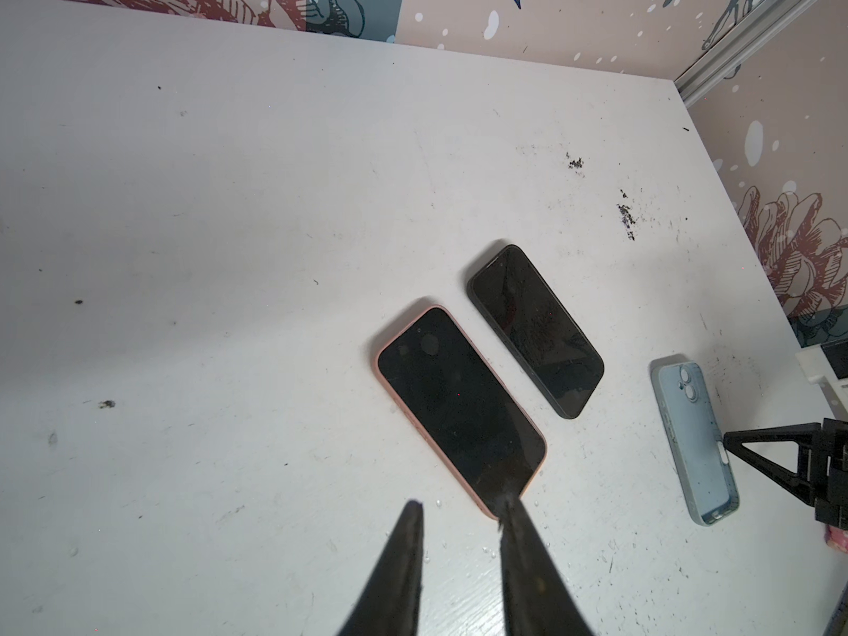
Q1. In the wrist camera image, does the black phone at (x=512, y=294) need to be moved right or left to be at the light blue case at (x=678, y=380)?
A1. right

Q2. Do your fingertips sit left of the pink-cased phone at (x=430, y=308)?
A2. no

